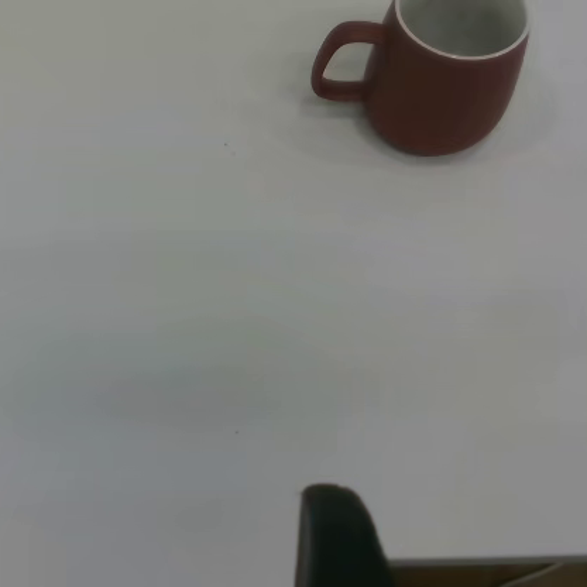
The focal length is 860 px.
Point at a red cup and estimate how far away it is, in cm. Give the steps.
Location: (439, 78)
Edge pixels: (311, 78), (518, 78)
Apparent size = 518 - 311 = 207 px
True size ≈ 12.0 cm
Depth = focal length × true size / apparent size = 860 × 12.0 / 207 = 49.9 cm
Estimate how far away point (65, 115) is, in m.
0.551
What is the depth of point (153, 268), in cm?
50.2
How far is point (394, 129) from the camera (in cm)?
52.6
